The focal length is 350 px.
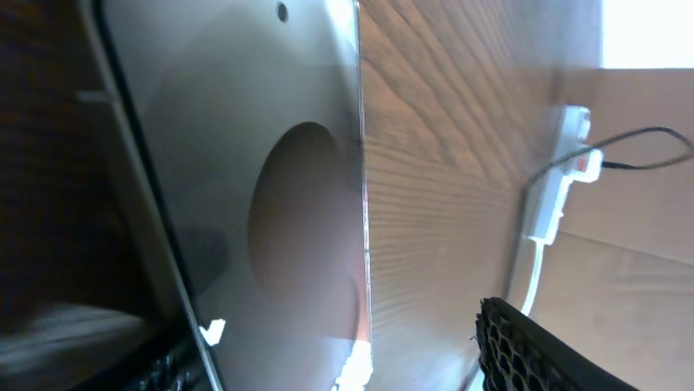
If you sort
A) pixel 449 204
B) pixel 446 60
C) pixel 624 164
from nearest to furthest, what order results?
1. pixel 446 60
2. pixel 449 204
3. pixel 624 164

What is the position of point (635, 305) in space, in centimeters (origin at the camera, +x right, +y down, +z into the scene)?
(62.5, 24.0, 76.2)

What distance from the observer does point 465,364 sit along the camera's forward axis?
37.5 centimetres

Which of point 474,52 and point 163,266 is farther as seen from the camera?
point 474,52

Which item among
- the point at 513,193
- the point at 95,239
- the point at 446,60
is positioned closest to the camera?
the point at 95,239

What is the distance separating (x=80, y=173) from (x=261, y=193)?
37 millimetres

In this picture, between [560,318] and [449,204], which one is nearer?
[449,204]

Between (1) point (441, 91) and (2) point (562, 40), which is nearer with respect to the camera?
(1) point (441, 91)

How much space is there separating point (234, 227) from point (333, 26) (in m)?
0.062

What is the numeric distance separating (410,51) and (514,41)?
0.150 metres

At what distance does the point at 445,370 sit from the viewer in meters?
0.310

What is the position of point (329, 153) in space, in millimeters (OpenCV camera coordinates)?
(-7, -13, 111)

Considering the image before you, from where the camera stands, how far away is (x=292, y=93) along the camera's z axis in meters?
0.091

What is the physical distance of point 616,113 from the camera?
0.812 m

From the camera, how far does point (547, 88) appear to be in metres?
0.378

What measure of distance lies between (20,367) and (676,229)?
1.008m

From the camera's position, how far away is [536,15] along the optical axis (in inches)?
11.08

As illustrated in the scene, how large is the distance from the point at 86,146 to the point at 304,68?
5.3cm

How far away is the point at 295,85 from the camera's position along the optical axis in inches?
3.62

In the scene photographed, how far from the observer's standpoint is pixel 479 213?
0.281m

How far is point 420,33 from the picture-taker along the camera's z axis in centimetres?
14.6

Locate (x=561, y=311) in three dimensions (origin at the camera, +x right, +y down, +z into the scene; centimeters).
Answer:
(50.3, 27.4, 83.2)

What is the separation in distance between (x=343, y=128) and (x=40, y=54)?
0.075 m
